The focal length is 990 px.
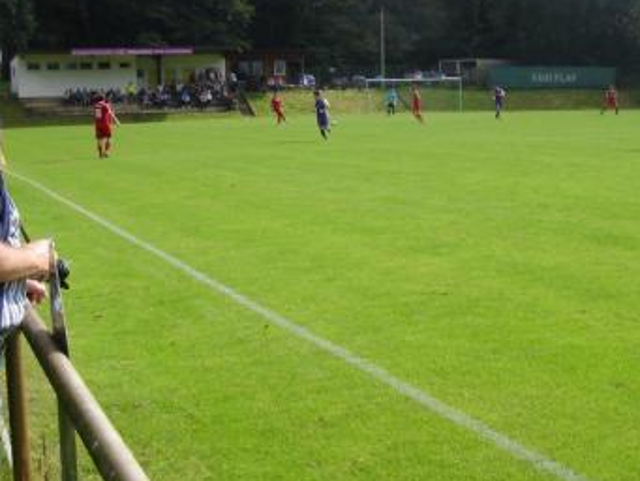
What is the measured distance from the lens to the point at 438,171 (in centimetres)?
2059

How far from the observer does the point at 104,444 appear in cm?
262

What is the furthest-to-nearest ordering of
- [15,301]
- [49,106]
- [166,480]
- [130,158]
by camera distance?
1. [49,106]
2. [130,158]
3. [166,480]
4. [15,301]

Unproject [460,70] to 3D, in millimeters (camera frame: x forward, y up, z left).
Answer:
(78943, 13469, -11158)

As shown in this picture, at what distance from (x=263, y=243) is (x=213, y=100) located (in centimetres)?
5484

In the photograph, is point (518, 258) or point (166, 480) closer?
point (166, 480)

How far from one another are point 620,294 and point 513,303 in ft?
3.35

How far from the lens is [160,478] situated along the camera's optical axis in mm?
5298

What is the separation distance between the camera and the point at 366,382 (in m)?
6.77

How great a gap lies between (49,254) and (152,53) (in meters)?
70.6

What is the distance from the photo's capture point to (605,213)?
546 inches

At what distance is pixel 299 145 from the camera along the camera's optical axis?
102ft

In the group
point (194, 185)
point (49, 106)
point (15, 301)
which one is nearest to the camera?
point (15, 301)

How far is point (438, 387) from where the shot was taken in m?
6.55

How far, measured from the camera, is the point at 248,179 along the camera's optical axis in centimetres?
2030

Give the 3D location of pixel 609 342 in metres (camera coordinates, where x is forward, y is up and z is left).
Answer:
(7.44, -0.76, -2.15)

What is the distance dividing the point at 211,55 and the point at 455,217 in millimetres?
64235

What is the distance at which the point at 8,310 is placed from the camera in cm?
339

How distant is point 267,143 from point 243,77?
48337mm

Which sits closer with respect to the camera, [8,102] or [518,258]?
[518,258]

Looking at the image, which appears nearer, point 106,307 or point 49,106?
point 106,307

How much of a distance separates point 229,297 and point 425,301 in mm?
1881

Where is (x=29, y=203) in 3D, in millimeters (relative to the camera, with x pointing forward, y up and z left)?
(17777, 657, 5218)
